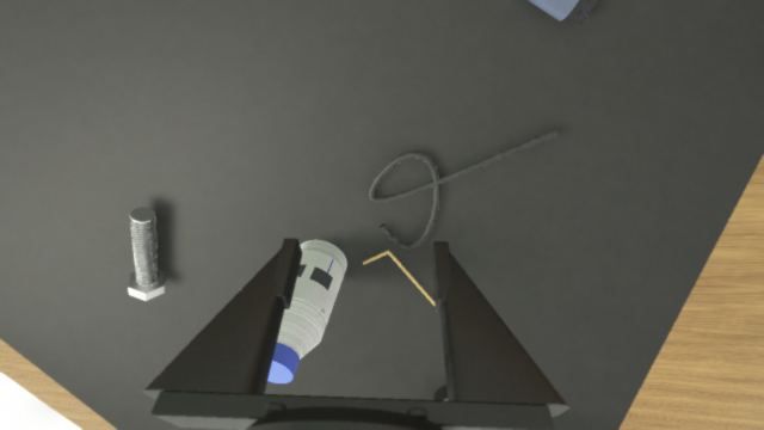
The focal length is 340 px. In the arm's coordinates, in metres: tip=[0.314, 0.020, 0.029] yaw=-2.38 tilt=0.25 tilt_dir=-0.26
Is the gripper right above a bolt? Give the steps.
Bolt: pixel (145, 256)
Going straight down, the gripper lands at: (401, 131)
Gap right in the image ≈ -0.242 m
Gap up in the image ≈ -0.133 m
Image right, in the arm's axes = (cos(yaw), sin(yaw)) = (cos(-2.38), sin(-2.38)) = (-0.724, -0.690)
Image up, in the arm's axes = (-sin(yaw), cos(yaw)) = (0.690, -0.724)
Move = gap right · image right + gap up · image up = -0.242 · (-0.724, -0.690) + (-0.133) · (0.690, -0.724) = (0.083, 0.263) m
Target = tip + move = (0.314, 0.020) + (0.083, 0.263) = (0.397, 0.283) m
Distance to move = √(0.083² + 0.263²) = 0.276 m
Lined up (within 0.02 m)? 0.276 ≥ 0.02, so no
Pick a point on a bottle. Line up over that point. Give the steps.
Bottle: pixel (308, 307)
Going straight down, the gripper lands at: (401, 131)
Gap right in the image ≈ -0.057 m
Gap up in the image ≈ -0.112 m
Image right, in the arm's axes = (cos(yaw), sin(yaw)) = (cos(-2.38), sin(-2.38)) = (-0.724, -0.690)
Image up, in the arm's axes = (-sin(yaw), cos(yaw)) = (0.690, -0.724)
Move = gap right · image right + gap up · image up = -0.057 · (-0.724, -0.690) + (-0.112) · (0.690, -0.724) = (-0.036, 0.120) m
Target = tip + move = (0.314, 0.020) + (-0.036, 0.120) = (0.278, 0.140) m
Distance to move = √((-0.036)² + 0.120²) = 0.125 m
Lined up to begin with (within 0.02 m)? 0.125 ≥ 0.02, so no
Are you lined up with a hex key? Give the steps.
Hex key: pixel (404, 270)
Going straight down, the gripper lands at: (401, 131)
Gap right in the image ≈ 0.007 m
Gap up in the image ≈ -0.131 m
Image right, in the arm's axes = (cos(yaw), sin(yaw)) = (cos(-2.38), sin(-2.38)) = (-0.724, -0.690)
Image up, in the arm's axes = (-sin(yaw), cos(yaw)) = (0.690, -0.724)
Move = gap right · image right + gap up · image up = 0.007 · (-0.724, -0.690) + (-0.131) · (0.690, -0.724) = (-0.095, 0.090) m
Target = tip + move = (0.314, 0.020) + (-0.095, 0.090) = (0.219, 0.110) m
Distance to move = √((-0.095)² + 0.090²) = 0.131 m
Lined up (within 0.02 m)? 0.131 ≥ 0.02, so no
